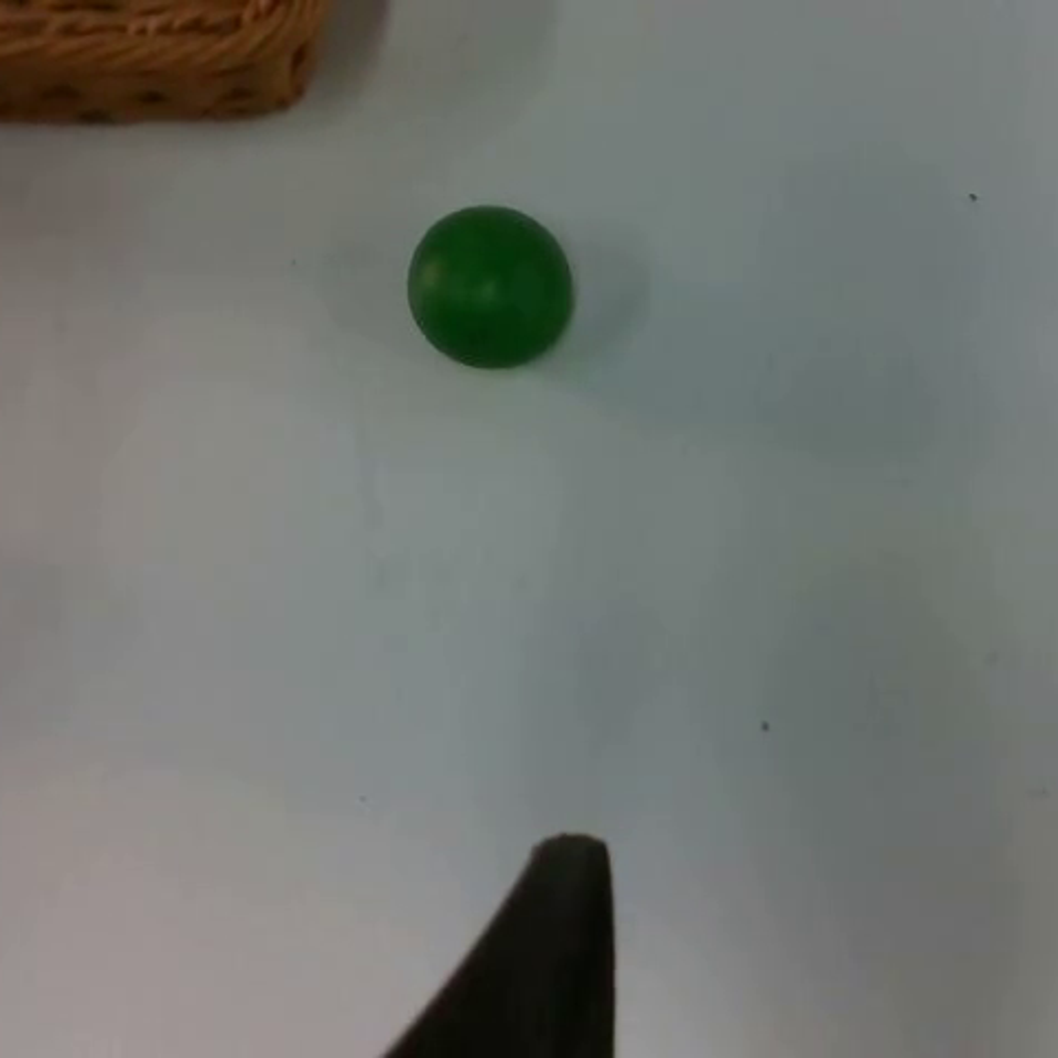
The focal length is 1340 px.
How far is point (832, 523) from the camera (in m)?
0.38
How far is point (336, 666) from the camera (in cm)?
36.7
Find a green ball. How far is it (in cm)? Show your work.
Pixel: (490, 285)
Edges: (406, 287), (574, 287)
Apparent size = 574 - 406 = 168 px
Real size: about 4.5 cm
Depth = focal length * real size / apparent size = 1340 * 4.5 / 168 = 35.9 cm
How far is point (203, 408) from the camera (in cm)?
38.7
